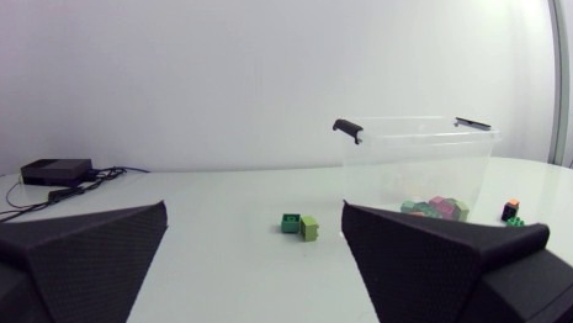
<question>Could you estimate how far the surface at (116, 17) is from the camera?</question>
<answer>About 633 mm from the camera.</answer>
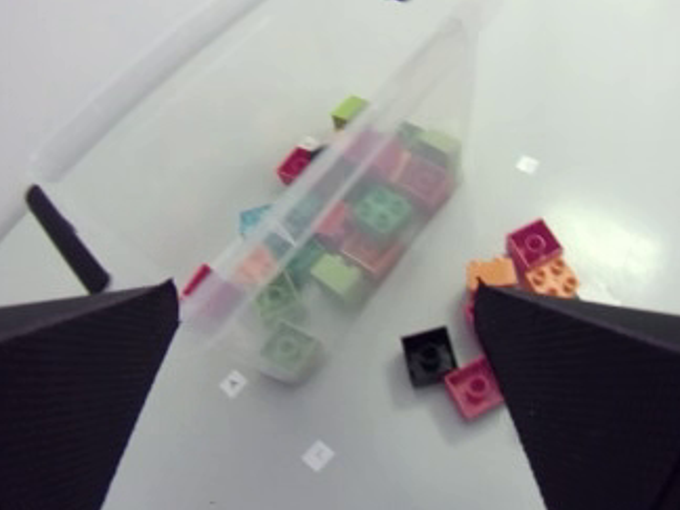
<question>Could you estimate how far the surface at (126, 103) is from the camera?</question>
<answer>About 283 mm from the camera.</answer>
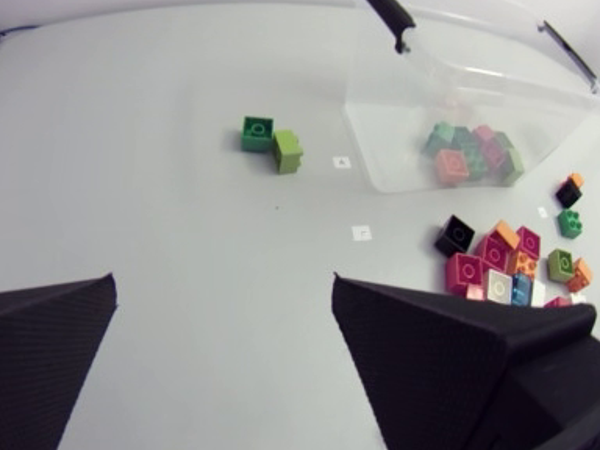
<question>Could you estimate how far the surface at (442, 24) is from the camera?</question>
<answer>About 347 mm from the camera.</answer>
